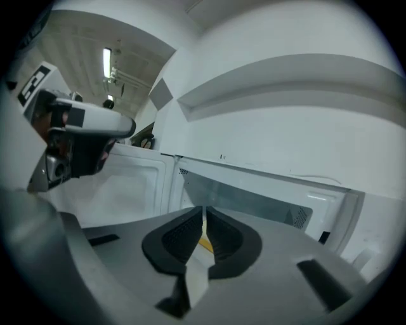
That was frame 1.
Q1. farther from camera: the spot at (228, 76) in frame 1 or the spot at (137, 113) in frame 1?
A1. The spot at (137, 113) in frame 1

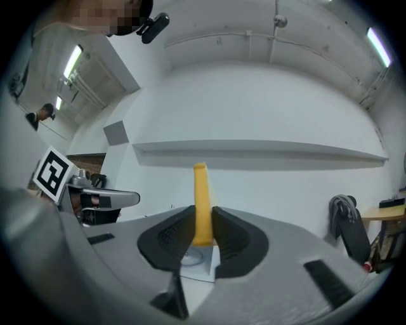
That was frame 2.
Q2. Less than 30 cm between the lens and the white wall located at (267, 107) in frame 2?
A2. Nope

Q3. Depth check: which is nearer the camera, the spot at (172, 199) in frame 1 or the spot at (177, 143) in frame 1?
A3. The spot at (172, 199) in frame 1

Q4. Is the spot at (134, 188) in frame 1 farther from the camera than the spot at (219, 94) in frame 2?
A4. Nope

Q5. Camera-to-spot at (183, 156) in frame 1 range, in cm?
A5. 24.4 cm

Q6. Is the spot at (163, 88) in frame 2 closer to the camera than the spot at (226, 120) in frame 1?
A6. Nope

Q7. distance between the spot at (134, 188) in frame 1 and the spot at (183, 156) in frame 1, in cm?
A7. 14.6 cm

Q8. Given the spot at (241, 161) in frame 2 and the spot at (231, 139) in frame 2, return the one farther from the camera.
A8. The spot at (241, 161) in frame 2

